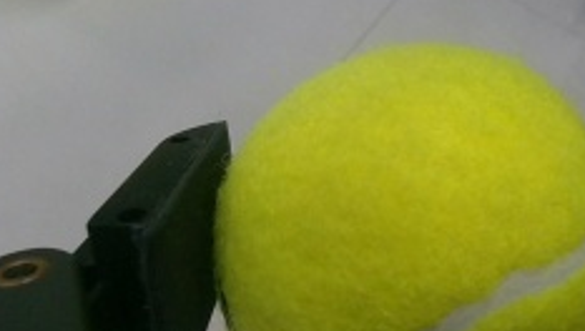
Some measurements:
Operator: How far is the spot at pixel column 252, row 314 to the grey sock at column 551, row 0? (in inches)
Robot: The camera can't see the grey sock from here.
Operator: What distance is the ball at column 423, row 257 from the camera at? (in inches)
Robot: Around 2.1 in.
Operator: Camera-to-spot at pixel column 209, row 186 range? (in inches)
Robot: It's about 3.7 in away.
